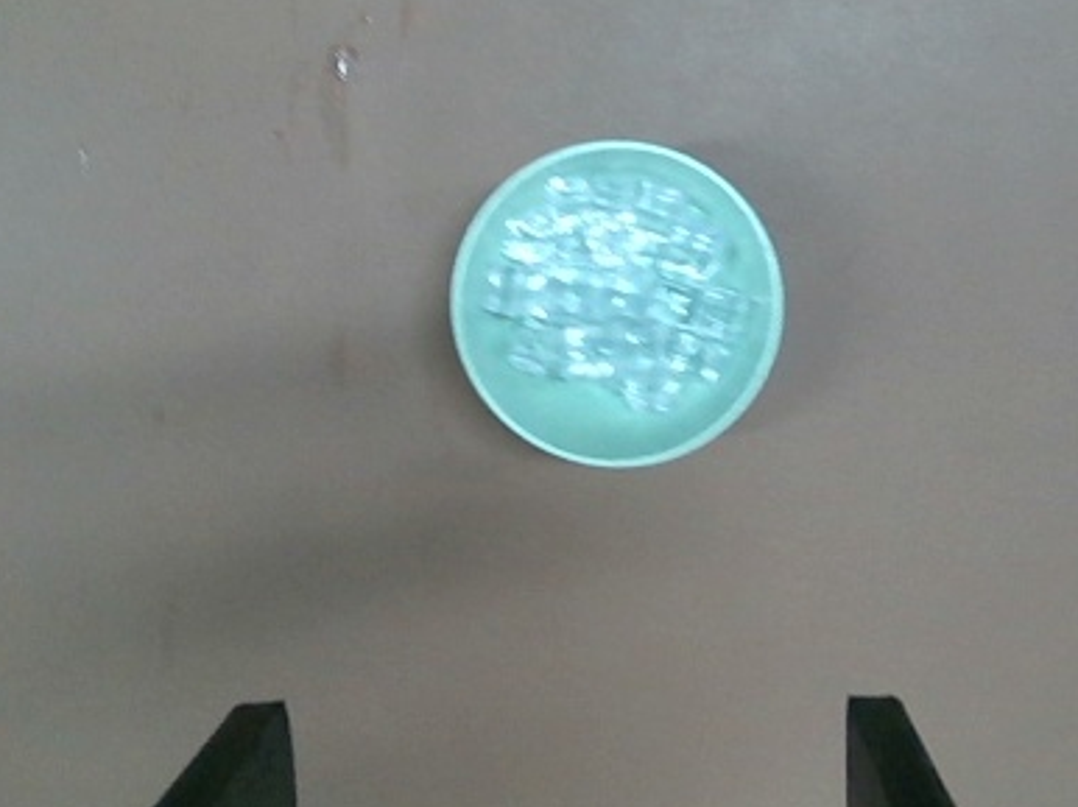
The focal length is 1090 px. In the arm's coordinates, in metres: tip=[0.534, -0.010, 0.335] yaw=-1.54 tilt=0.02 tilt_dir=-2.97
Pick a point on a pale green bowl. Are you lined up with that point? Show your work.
Pale green bowl: at (582, 423)
Going straight down, the gripper lands at: (606, 372)
Error right in the image ≈ -0.011 m
Error up in the image ≈ -0.022 m
Image right, in the arm's axes = (cos(yaw), sin(yaw)) = (cos(-1.54), sin(-1.54)) = (0.031, -1.000)
Image up, in the arm's axes = (-sin(yaw), cos(yaw)) = (1.000, 0.031)
Move = error right * image right + error up * image up = -0.011 * (0.031, -1.000) + (-0.022) * (1.000, 0.031) = (-0.022, 0.010) m
Goal = tip + move = (0.534, -0.010) + (-0.022, 0.010) = (0.512, 0.000) m
Distance to move = sqrt((-0.022)^2 + 0.010^2) = 0.024 m
Lined up (within 0.02 m)? 0.024 >= 0.02, so no
